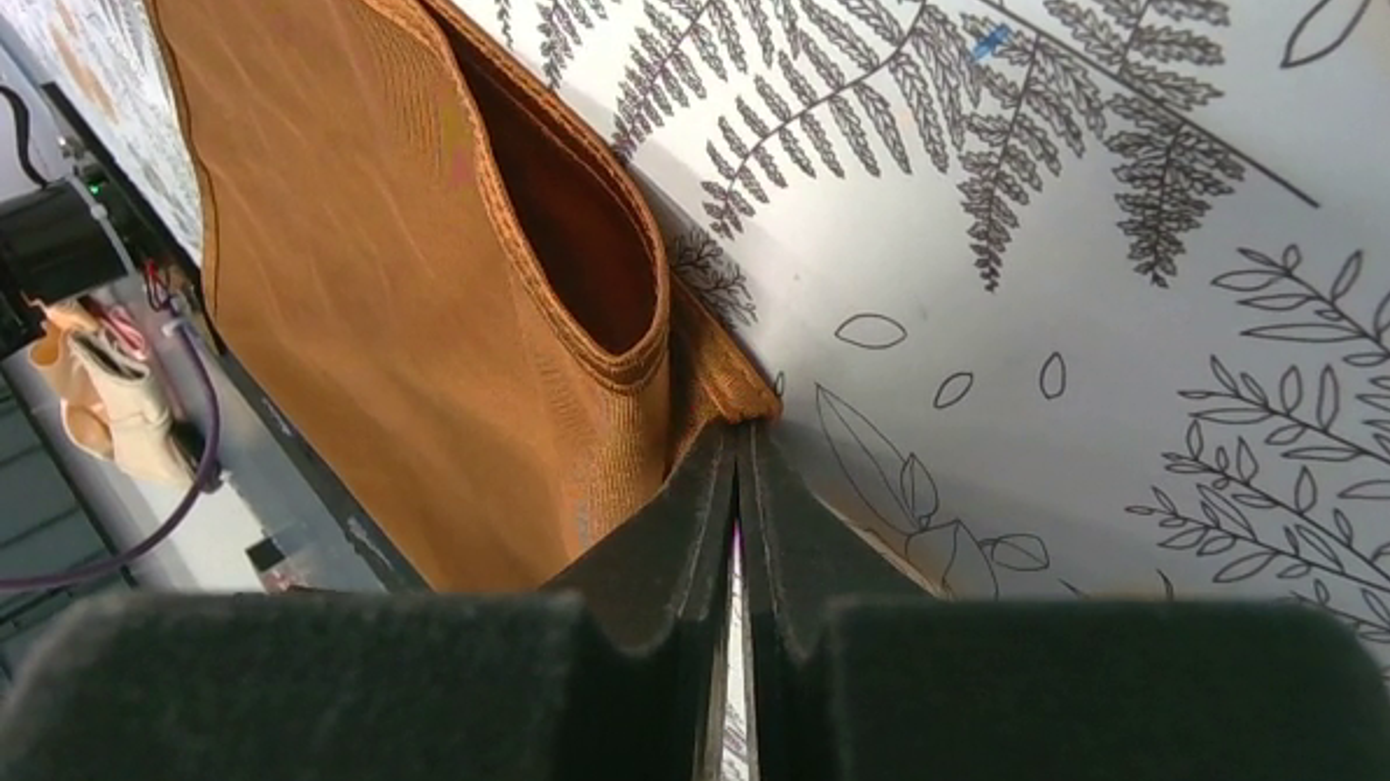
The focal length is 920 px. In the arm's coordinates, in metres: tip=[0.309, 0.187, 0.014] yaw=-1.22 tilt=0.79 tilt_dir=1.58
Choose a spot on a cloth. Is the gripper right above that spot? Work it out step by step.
Cloth: pixel (437, 266)
Going straight down, the gripper lands at: (746, 434)
Offset right in the image ≈ -0.096 m
Offset up in the image ≈ -0.009 m (measured in the arm's xy plane; from this camera angle, the point appears above the landing spot)
Image right, in the arm's axes = (cos(yaw), sin(yaw)) = (cos(-1.22), sin(-1.22)) = (0.344, -0.939)
Image up, in the arm's axes = (-sin(yaw), cos(yaw)) = (0.939, 0.344)
Move = offset right × image right + offset up × image up = -0.096 × (0.344, -0.939) + (-0.009) × (0.939, 0.344) = (-0.041, 0.087) m
Goal = tip + move = (0.309, 0.187) + (-0.041, 0.087) = (0.268, 0.274) m
Length of the move = √((-0.041)² + 0.087²) = 0.096 m
Lined up (within 0.02 m)? 0.096 ≥ 0.02, so no
